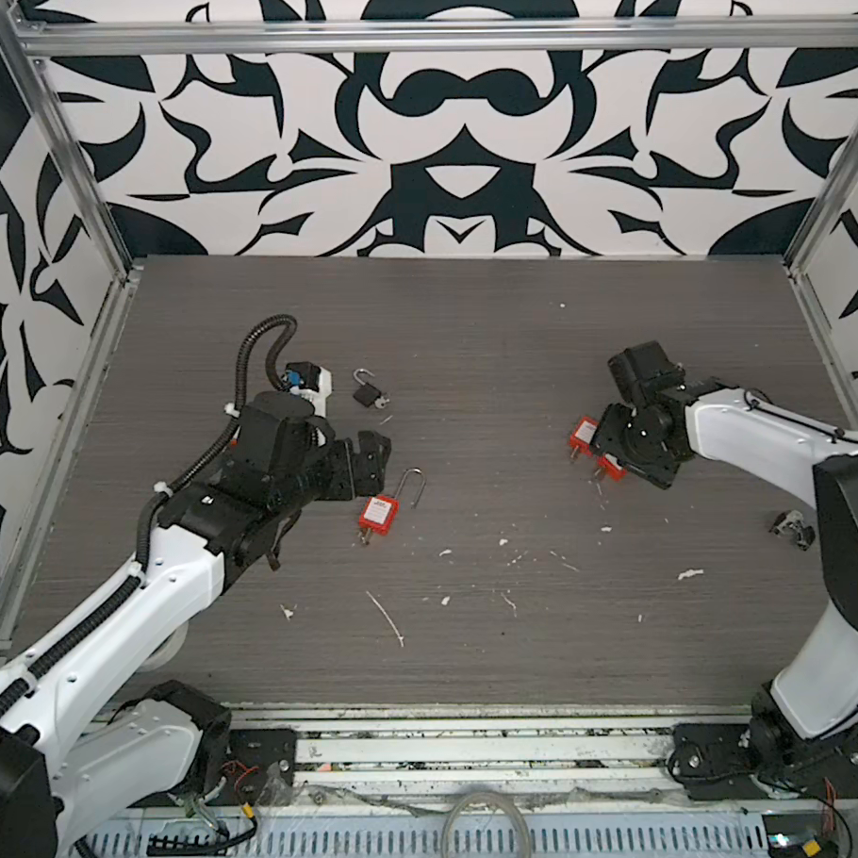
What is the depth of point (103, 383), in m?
1.098
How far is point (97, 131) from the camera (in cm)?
109.2
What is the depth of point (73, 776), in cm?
49.9
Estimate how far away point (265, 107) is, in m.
1.065
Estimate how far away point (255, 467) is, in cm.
62.7
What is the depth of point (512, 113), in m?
1.090
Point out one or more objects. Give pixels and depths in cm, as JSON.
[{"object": "small black padlock", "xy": [367, 393], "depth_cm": 106.6}, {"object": "green lit circuit board", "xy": [800, 846], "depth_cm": 71.8}]
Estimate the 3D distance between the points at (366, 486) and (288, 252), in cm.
62.2
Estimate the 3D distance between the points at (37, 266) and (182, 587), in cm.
70.7
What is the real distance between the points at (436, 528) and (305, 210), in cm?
58.5
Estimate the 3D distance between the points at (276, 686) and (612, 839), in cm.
38.5
